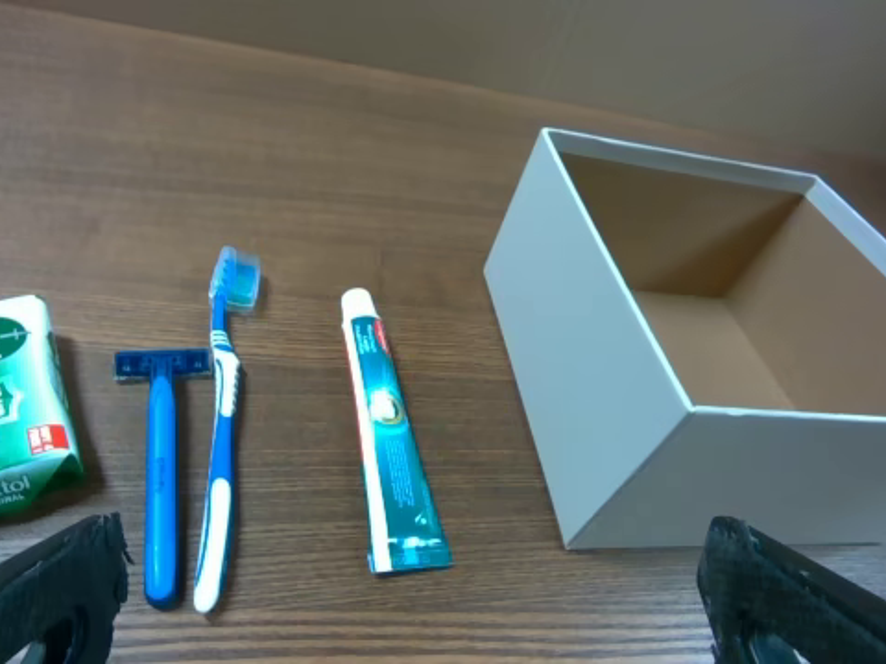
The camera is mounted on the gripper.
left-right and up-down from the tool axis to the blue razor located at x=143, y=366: 12.3 cm to the left and 5.9 cm down
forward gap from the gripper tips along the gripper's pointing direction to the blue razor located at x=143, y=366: 16.4 cm
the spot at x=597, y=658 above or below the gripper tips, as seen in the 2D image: below
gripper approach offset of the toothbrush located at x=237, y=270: 23.3 cm
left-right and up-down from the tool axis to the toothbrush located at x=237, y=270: 9.7 cm to the left and 3.9 cm down
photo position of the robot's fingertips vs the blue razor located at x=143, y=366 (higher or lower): lower
